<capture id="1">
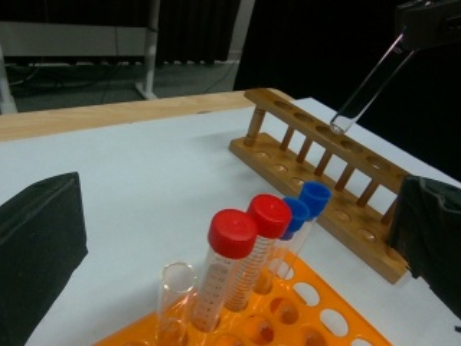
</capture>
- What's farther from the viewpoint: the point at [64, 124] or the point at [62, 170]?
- the point at [64, 124]
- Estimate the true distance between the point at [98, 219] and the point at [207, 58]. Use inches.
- 99.8 inches
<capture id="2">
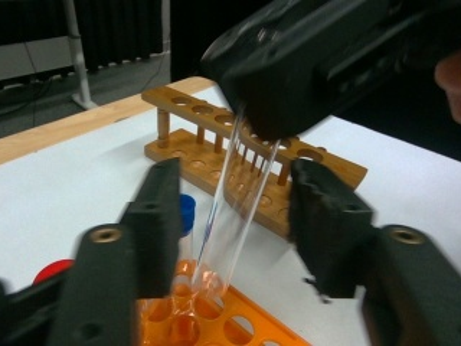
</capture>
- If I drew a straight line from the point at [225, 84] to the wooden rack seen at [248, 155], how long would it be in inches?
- 0.9 inches
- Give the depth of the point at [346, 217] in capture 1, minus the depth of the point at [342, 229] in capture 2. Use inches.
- 10.4 inches
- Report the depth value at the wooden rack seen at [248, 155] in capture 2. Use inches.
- 3.7 inches
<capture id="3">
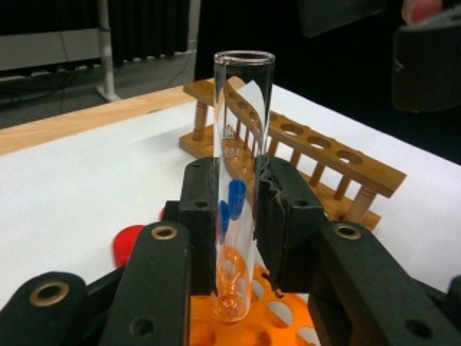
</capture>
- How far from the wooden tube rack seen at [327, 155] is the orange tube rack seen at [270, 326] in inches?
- 6.1 inches
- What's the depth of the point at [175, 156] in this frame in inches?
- 15.3 inches
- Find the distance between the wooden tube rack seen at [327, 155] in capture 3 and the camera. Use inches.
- 11.0 inches
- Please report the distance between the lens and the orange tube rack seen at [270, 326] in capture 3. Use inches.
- 7.2 inches
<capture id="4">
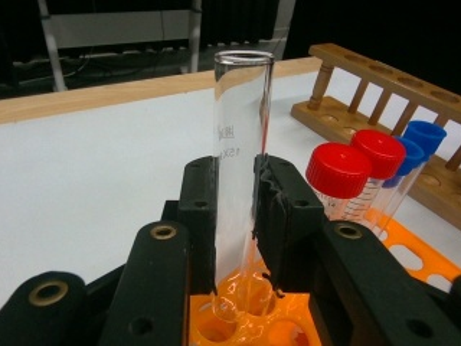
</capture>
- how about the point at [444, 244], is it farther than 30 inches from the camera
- no
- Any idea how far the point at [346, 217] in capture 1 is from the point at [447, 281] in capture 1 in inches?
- 10.9 inches
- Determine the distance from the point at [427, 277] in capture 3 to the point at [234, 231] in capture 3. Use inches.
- 11.3 inches
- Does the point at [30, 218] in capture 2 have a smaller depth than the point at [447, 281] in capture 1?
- no
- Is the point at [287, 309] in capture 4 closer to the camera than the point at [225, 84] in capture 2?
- no
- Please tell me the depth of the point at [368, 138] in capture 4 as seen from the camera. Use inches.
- 5.1 inches
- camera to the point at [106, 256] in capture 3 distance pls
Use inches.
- 10.1 inches
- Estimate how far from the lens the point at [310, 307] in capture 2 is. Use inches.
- 10.0 inches
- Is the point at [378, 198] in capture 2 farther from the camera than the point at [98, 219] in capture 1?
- yes
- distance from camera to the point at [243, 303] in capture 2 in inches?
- 7.6 inches
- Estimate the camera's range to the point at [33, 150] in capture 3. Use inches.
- 13.9 inches
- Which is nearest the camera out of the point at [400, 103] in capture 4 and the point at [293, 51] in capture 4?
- the point at [400, 103] in capture 4
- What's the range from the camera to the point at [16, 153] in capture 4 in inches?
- 10.6 inches
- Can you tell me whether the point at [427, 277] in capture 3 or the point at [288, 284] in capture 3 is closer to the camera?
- the point at [288, 284] in capture 3
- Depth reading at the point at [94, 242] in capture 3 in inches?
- 10.4 inches
